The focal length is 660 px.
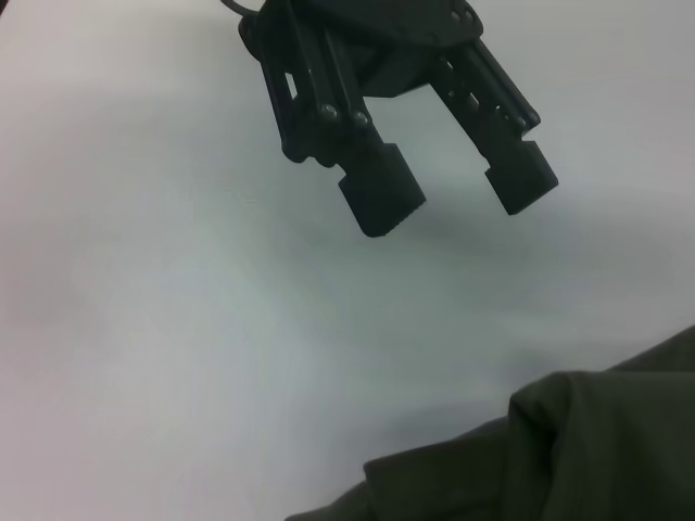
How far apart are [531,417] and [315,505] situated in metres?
0.080

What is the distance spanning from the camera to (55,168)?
315 millimetres

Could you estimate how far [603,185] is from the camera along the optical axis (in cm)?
34.3

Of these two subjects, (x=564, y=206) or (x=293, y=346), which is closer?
(x=293, y=346)

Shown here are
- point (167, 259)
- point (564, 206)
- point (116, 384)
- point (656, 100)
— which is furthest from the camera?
point (656, 100)

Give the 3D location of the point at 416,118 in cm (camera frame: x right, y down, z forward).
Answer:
(3.5, -8.0, 36.3)

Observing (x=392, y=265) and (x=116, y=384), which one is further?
(x=392, y=265)

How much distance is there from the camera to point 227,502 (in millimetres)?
228

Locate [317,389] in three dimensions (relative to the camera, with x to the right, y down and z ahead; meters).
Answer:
(-0.014, 0.049, 0.257)

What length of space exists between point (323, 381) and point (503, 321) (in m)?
0.085

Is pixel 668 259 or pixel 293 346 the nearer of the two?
pixel 293 346

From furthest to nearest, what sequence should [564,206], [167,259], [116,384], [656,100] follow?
[656,100]
[564,206]
[167,259]
[116,384]

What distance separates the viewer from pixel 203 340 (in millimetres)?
266

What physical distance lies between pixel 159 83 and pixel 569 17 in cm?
27.3

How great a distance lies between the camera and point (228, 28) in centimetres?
39.7

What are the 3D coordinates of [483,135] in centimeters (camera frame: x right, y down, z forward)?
(3.9, -3.9, 19.8)

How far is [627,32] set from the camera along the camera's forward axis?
0.442 m

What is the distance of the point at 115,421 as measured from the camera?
24.3 cm

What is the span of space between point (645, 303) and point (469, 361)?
0.091 m

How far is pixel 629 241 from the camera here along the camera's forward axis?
0.321m

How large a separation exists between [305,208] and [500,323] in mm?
105

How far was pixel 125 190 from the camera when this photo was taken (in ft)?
1.022

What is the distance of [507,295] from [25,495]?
0.669 feet
